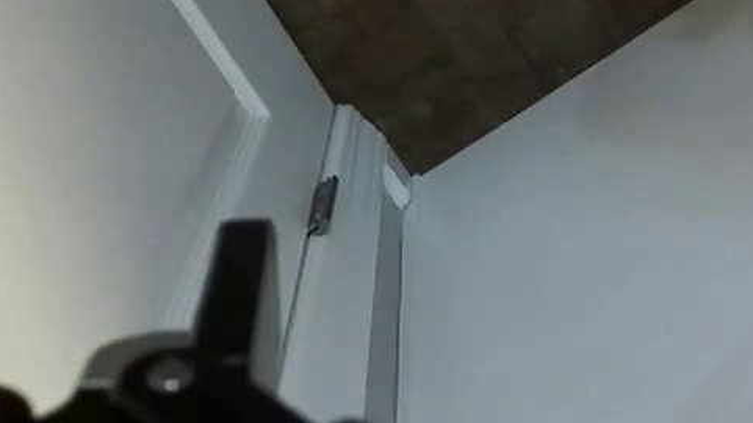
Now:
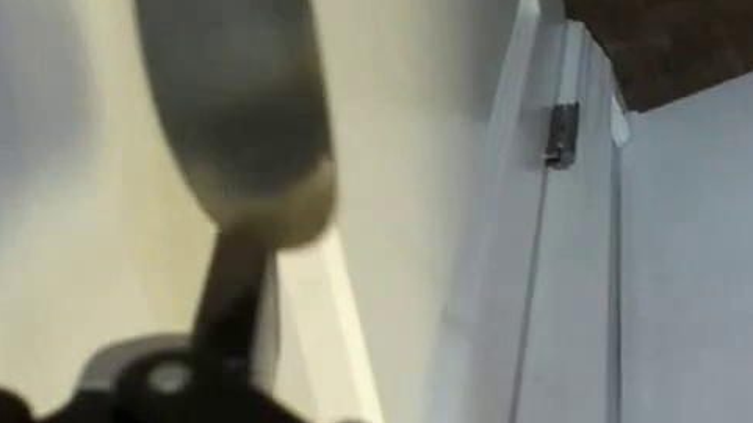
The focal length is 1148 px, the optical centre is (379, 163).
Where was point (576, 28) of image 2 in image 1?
[345, 111]
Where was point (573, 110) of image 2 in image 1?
[333, 183]
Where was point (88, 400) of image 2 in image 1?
on the gripper
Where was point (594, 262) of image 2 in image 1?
[358, 310]
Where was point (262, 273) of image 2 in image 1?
on the gripper
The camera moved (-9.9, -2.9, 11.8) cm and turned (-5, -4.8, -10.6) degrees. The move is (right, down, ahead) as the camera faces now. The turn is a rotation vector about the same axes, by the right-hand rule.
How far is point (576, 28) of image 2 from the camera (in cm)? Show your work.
Same point in image 1: (345, 111)
Lens distortion: small
Corrected for the turn = (345, 111) rotated by (5, 4.8, 10.6) degrees = (460, 14)
Shift in x = 460 - 576 = -116 px
Pixels from centre = 460 - 379 = 81 px
Depth = (focal length · move right - pixels from centre · move ahead) / shift = (1148 · (-9.9) - 81 · 11.8) / (-116) = (-11365.2 - 955.8) / (-116) = -12321 / (-116) = 106.2 cm
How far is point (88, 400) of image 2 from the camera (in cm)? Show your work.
Same point in image 1: it moves with the camera, so can't triangulate
Depth by eye ≈ 11.9 cm
